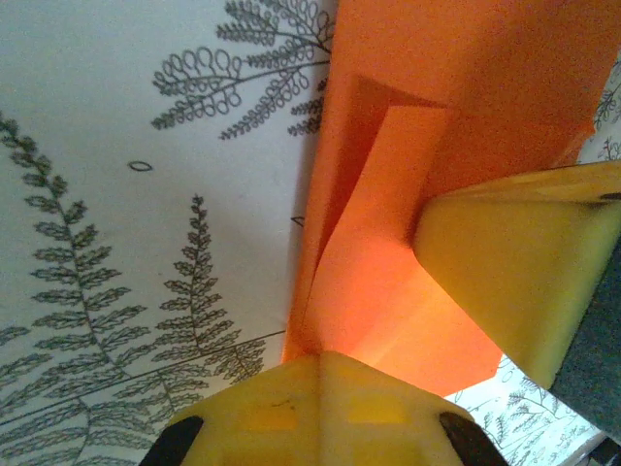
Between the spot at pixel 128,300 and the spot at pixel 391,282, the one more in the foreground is the spot at pixel 128,300.
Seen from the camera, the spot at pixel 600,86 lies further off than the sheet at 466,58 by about 1.1 inches.
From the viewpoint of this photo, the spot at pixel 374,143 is 3.0 inches away.
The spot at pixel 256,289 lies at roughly 3.0 inches from the camera.
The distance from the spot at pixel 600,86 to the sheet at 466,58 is 2.3 inches.
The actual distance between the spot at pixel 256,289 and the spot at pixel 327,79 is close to 1.7 inches.
